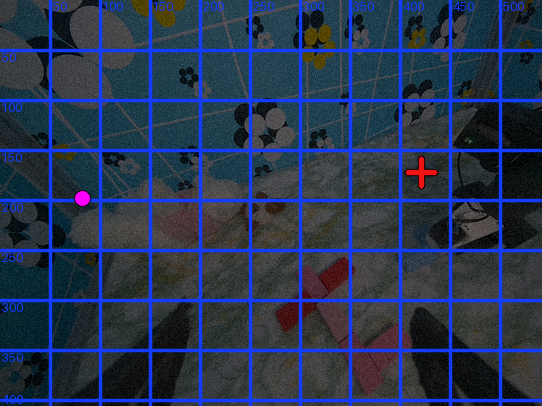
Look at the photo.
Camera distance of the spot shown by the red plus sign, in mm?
516
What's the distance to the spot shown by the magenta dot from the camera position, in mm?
588
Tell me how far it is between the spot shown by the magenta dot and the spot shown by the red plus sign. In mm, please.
811
